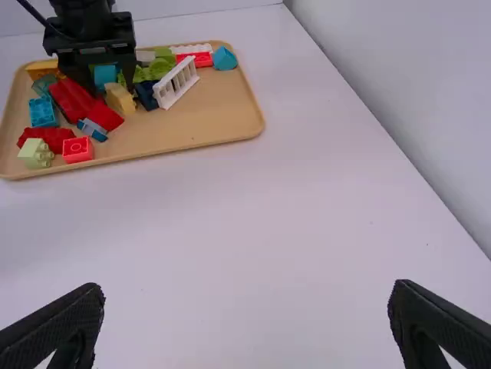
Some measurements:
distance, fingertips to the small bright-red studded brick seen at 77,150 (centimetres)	38.2
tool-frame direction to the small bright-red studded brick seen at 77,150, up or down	down
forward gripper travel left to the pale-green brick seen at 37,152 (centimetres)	29.3
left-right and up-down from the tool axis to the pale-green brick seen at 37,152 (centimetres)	27.0 left, then 5.4 down
